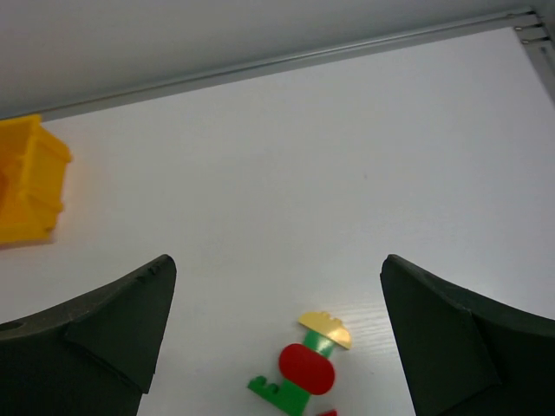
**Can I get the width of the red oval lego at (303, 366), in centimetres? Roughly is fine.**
I'd estimate 4 centimetres.

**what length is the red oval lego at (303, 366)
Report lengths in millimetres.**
Somewhere around 61 millimetres.

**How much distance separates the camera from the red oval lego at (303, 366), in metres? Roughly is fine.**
0.36 metres, roughly.

